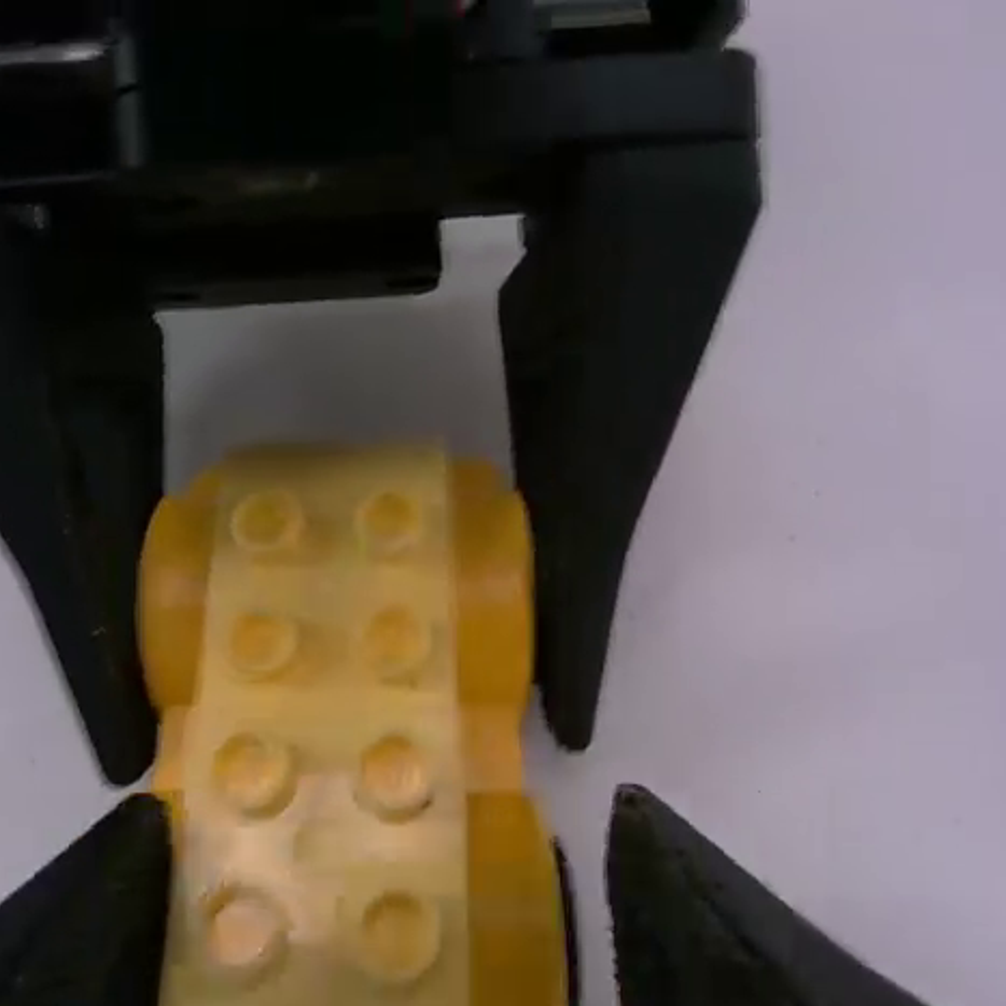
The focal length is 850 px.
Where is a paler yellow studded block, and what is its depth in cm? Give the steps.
Location: (339, 597)
Endpoints: (160, 753), (517, 736)
Span in the image = sqrt((517 - 160)^2 + (753 - 736)^2) = 357 px
True span: about 4.4 cm
Depth = focal length * true span / span in the image = 850 * 4.4 / 357 = 10.5 cm
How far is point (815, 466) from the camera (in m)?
0.160
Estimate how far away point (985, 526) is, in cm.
15.4
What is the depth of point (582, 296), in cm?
9.3
